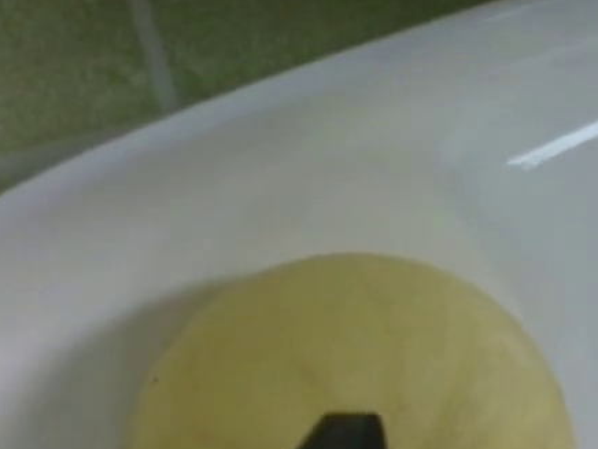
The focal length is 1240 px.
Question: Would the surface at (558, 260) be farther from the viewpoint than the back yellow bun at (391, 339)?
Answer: Yes.

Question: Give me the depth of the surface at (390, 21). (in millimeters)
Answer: Roughly 162 mm.

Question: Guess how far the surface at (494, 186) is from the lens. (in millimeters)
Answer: Roughly 162 mm.

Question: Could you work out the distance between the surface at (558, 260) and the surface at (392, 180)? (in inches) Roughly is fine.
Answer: Roughly 1 in.

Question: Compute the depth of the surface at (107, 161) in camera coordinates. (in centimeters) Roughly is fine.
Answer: Roughly 15 cm.

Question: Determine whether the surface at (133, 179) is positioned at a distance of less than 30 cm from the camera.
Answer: Yes.

